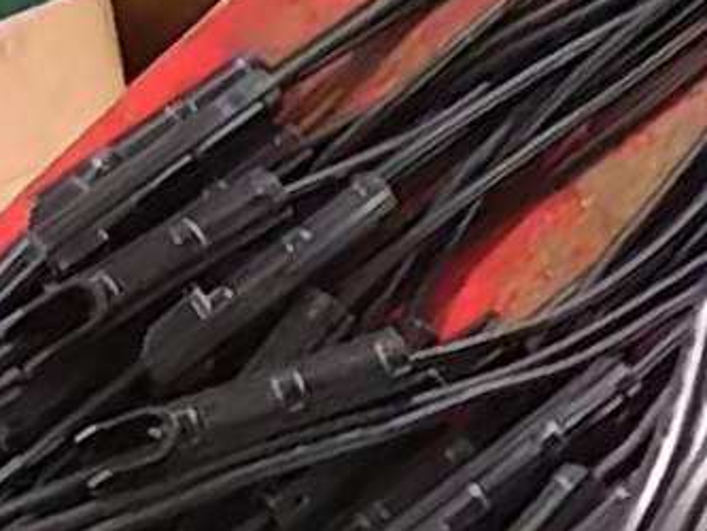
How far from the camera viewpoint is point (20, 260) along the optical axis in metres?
0.599

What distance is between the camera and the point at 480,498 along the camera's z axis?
22.03 inches

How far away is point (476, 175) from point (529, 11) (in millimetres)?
112

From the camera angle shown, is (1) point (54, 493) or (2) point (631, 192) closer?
(1) point (54, 493)

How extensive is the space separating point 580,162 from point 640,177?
3.4 cm

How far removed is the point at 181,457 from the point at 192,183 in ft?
0.464

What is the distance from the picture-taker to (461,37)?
2.328ft

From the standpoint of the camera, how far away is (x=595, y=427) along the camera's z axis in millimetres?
584

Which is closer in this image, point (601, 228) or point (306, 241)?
point (306, 241)

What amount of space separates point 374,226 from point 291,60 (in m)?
0.128

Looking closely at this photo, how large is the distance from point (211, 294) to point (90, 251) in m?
0.061

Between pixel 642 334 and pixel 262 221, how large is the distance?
0.192 metres

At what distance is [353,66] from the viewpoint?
0.718 metres

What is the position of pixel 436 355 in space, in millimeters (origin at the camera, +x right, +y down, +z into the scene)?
(38, 42, 596)

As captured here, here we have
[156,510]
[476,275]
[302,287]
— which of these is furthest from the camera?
[476,275]

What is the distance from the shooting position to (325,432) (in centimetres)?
57.5

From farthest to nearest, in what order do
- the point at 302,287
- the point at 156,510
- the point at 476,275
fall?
the point at 476,275 > the point at 302,287 > the point at 156,510

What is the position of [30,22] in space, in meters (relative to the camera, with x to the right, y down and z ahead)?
(-0.294, -0.221, 1.137)

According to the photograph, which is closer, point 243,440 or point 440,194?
point 243,440

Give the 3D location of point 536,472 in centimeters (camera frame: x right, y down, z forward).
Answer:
(8.0, 9.1, 56.9)

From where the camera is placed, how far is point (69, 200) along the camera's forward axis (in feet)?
1.974

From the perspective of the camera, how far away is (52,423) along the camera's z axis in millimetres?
580

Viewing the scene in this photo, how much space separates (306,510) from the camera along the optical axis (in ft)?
1.870
